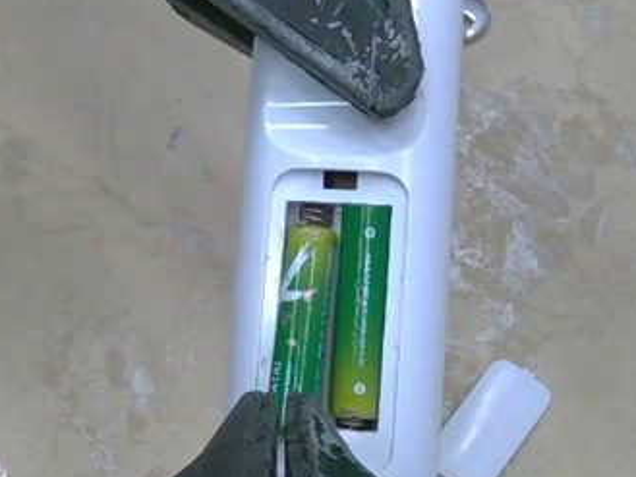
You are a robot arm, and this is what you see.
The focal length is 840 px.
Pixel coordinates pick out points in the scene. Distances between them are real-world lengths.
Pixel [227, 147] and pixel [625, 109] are 184 millimetres apart.
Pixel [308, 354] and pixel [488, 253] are 219 millimetres apart.
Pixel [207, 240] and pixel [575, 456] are 178 millimetres apart.
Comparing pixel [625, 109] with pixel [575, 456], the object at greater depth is pixel [625, 109].
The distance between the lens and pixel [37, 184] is 389 millimetres.
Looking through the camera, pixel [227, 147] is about 392 millimetres away.
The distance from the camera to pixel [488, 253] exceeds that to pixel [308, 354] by 205 millimetres.
